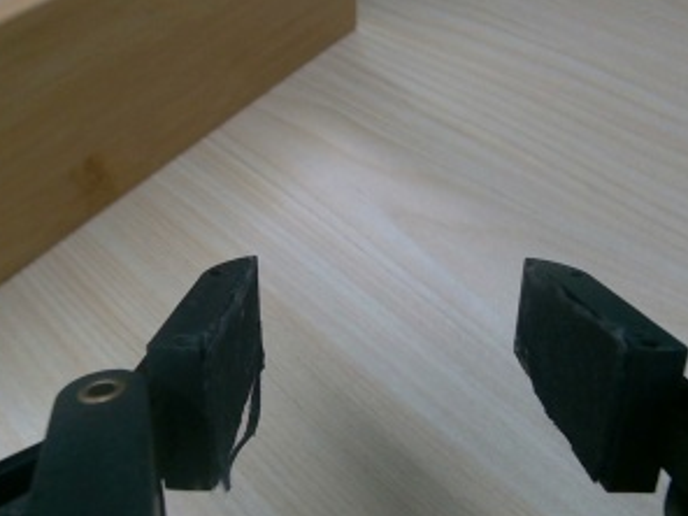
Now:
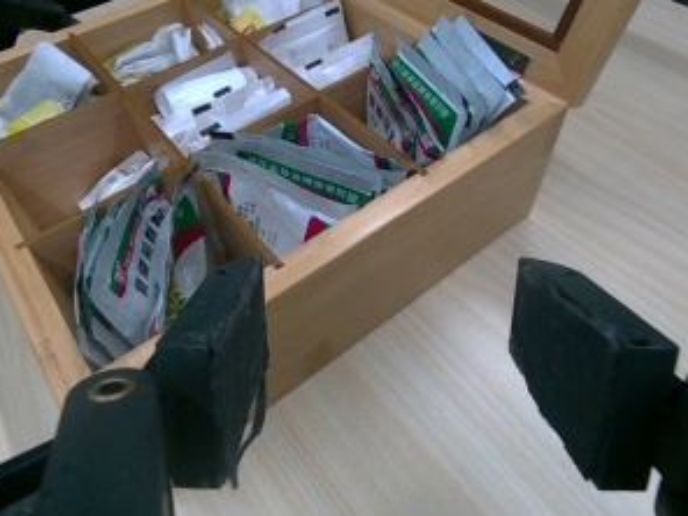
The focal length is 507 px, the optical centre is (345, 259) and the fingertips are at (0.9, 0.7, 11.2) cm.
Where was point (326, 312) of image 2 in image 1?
[71, 106]
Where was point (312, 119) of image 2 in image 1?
out of view
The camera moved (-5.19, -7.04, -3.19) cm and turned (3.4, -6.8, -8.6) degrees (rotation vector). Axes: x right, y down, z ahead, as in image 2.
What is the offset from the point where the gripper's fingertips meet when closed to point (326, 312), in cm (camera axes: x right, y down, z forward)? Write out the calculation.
Same point in image 1: (71, 106)
Lens distortion: small
With the camera's turn undone = (71, 106) rotated by (-3.4, 6.8, 8.6) degrees = (170, 113)
Parallax in y = 113 - 312 = -199 px
Pixels from centre = 113 - 259 = -146 px
Depth = (focal length × move down - pixels from centre × move ahead) / parallax = (507 × (-7.04) - (-146) × (-3.19)) / (-199) = (-3569.28 - 465.74) / (-199) = -4035.02 / (-199) = 20.3 cm
Right of the camera = (x - centre x) × depth / focal length = (326 - 345) × 20.3 / 507 = -0.8 cm
Down from the camera = (y - centre y) × depth / focal length = (312 - 259) × 20.3 / 507 = 2.1 cm
Offset = (right, down, depth) - fingertips = (-0.8, 2.1, 20.3) - (0.9, 0.7, 11.2) = (-1.7, 1.4, 9.1) cm
Would closing now pinch that exact spot? no
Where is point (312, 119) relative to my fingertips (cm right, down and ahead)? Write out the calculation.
Same point in image 1: out of view, so can't triangulate
Depth by eye ≈ 22.6 cm
Right of the camera = (x - centre x) × depth / focal length = (312 - 345) × 22.6 / 507 = -1.5 cm
Down from the camera = (y - centre y) × depth / focal length = (119 - 259) × 22.6 / 507 = -6.2 cm
Offset = (right, down, depth) - fingertips = (-1.5, -6.2, 22.6) - (0.9, 0.7, 11.2) = (-2.4, -6.9, 11.4) cm
Would closing now pinch that exact spot? no
